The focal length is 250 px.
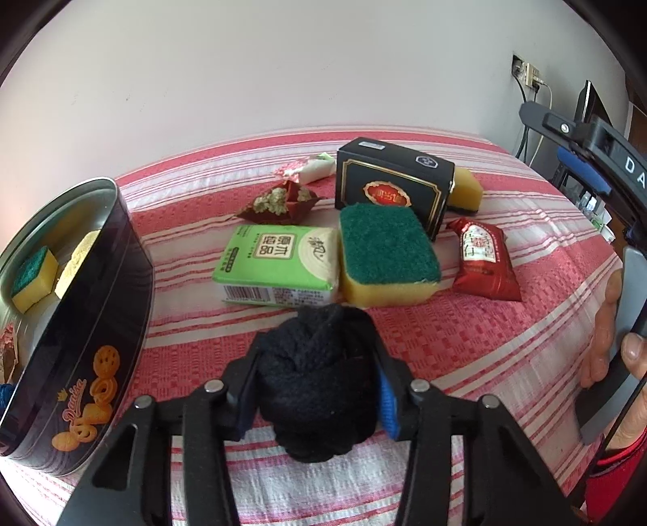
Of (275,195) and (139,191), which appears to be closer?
(275,195)

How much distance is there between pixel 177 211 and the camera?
214 mm

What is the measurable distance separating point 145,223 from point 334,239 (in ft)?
0.648

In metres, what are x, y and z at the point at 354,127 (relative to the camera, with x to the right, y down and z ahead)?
(0.069, -0.268, 0.385)

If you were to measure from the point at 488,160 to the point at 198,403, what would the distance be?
506mm

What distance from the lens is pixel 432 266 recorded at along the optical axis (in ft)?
0.401

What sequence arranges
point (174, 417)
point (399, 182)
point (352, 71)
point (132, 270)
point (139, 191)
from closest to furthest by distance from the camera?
1. point (174, 417)
2. point (132, 270)
3. point (399, 182)
4. point (139, 191)
5. point (352, 71)

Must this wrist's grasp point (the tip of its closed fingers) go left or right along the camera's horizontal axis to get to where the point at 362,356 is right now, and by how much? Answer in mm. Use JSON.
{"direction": "right", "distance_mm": 19}

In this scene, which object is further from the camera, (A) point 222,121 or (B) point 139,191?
(A) point 222,121

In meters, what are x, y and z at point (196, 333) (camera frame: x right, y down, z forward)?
(-0.069, 0.033, 0.129)

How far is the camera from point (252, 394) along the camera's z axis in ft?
0.262

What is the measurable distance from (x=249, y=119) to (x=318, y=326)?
402 mm

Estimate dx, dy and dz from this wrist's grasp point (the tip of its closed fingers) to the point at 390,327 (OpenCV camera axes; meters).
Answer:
(0.041, -0.006, 0.000)

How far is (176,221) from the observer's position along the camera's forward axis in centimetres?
20.4

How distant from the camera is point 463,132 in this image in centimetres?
45.7

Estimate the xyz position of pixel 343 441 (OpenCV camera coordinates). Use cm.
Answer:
(1.0, 6.0, 7.5)

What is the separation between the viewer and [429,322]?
13.1 cm

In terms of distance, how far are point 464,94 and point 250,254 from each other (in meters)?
0.615

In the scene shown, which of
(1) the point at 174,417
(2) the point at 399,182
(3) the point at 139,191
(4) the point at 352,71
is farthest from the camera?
(4) the point at 352,71

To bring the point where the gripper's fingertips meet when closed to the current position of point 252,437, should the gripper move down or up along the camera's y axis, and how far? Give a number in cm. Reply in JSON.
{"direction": "down", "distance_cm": 3.9}

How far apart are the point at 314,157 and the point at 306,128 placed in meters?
0.179

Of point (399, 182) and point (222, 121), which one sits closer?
point (399, 182)

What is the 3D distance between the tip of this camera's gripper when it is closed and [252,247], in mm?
63

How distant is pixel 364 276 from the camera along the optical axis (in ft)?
0.396

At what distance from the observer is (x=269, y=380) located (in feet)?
0.274

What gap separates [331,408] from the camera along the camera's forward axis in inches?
2.97

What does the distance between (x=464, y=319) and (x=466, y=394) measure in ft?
0.158
